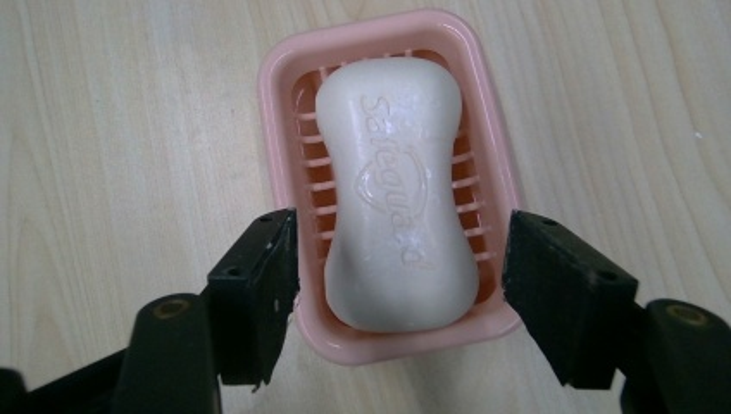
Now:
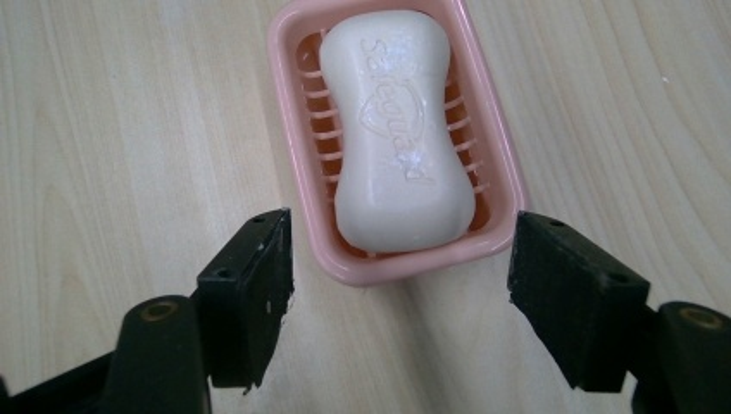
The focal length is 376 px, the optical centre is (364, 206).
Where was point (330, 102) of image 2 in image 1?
[326, 152]
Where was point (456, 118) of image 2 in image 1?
[464, 174]
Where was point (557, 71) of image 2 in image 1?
[579, 120]
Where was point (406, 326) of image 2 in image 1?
[397, 392]
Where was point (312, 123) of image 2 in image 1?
[307, 172]
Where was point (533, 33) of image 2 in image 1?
[555, 75]
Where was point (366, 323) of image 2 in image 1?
[355, 386]
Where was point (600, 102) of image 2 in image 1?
[624, 157]
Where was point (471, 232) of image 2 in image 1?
[474, 307]
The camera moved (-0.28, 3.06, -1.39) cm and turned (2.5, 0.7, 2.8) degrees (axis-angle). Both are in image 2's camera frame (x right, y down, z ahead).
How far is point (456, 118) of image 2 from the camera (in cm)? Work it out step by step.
Same point in image 1: (464, 174)
Lens distortion: small
With the camera's turn undone = (464, 174) rotated by (-2.5, -0.7, -2.8) degrees = (458, 186)
Disparity in y = 186 − 118 = 68 px
Pixels from centre = 186 − 206 = -20 px
Depth = (focal length × move down − pixels from centre × move ahead) ÷ disparity = (376 × 3.06 − (-20) × (-1.39)) ÷ 68 = (1150.56 − 27.8) ÷ 68 = 1122.76 ÷ 68 = 16.5 cm
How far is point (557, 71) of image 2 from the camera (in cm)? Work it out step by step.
Same point in image 1: (579, 120)
Lens distortion: small
With the camera's turn undone = (579, 120) rotated by (-2.5, -0.7, -2.8) degrees = (567, 128)
Disparity in y = 128 − 71 = 57 px
Pixels from centre = 128 − 206 = -78 px
Depth = (focal length × move down − pixels from centre × move ahead) ÷ disparity = (376 × 3.06 − (-78) × (-1.39)) ÷ 57 = (1150.56 − 108.42) ÷ 57 = 1042.14 ÷ 57 = 18.3 cm
